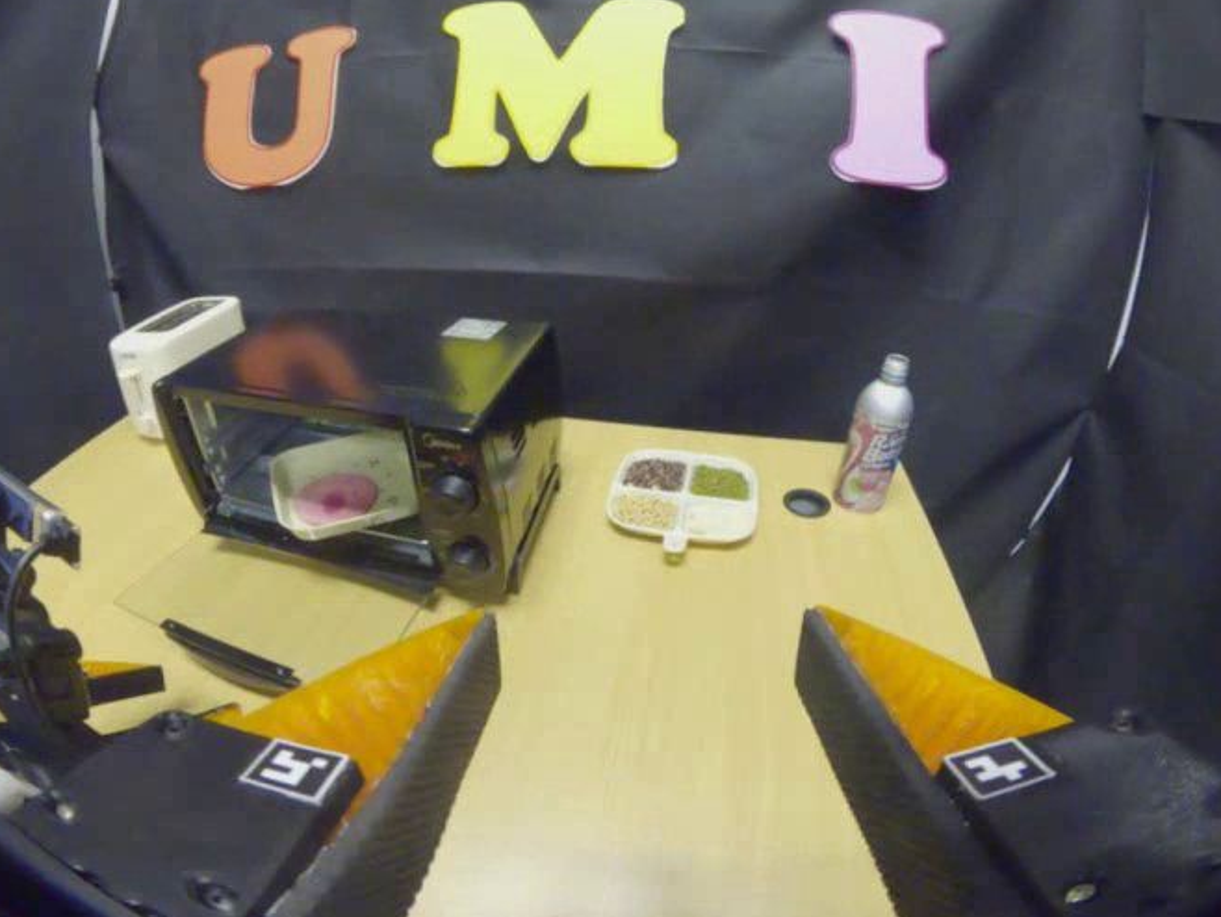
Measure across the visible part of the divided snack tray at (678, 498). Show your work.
True span ≈ 15.7 cm
Opposite edges: (609, 495), (755, 510)
Span in pixels = √((755 - 609)² + (510 - 495)²) = 147 px
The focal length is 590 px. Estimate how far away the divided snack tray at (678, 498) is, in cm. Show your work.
Distance = focal length × true span / span in pixels = 590 × 15.7 / 147 = 63.0 cm
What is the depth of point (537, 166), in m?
0.725
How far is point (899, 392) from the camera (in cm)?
57.8
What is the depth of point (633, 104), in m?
0.684
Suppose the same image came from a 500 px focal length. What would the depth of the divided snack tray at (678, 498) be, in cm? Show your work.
Distance = focal length × true span / span in pixels = 500 × 15.7 / 147 = 53.4 cm
